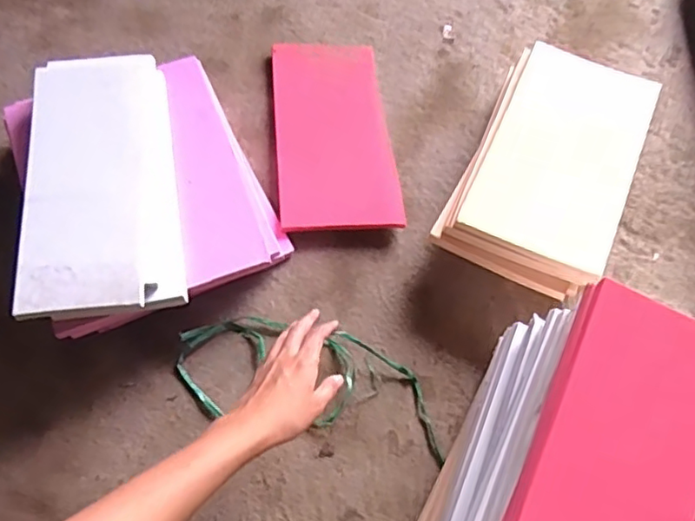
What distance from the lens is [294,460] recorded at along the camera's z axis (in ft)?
1.979

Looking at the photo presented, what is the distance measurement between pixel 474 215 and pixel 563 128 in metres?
0.153

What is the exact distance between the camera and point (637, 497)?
1.272 ft

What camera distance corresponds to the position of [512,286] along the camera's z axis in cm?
66.9

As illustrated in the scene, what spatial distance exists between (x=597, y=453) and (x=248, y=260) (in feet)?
1.205

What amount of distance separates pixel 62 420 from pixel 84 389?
0.036 metres

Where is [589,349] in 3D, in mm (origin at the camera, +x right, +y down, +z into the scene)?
(166, 61, 419)

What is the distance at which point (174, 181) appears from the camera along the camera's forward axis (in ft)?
2.087

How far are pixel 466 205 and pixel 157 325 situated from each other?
0.375 meters

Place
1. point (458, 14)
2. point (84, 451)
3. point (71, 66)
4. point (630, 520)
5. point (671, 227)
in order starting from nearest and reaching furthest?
point (630, 520) → point (84, 451) → point (71, 66) → point (671, 227) → point (458, 14)

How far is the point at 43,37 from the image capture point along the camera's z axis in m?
0.802

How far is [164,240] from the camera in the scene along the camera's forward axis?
591mm

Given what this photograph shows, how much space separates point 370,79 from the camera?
31.98 inches

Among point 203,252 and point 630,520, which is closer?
point 630,520

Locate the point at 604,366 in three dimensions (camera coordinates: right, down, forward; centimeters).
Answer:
(17.5, 7.2, 41.6)

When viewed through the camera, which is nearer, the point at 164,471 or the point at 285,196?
the point at 164,471

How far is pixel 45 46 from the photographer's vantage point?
0.791 m

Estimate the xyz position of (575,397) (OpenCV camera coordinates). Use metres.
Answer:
(0.152, 0.092, 0.408)

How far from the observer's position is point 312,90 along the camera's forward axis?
0.791m

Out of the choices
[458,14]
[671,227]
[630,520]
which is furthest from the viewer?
[458,14]

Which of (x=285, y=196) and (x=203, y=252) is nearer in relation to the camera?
(x=203, y=252)

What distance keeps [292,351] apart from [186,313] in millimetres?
178

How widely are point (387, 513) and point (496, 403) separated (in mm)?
171
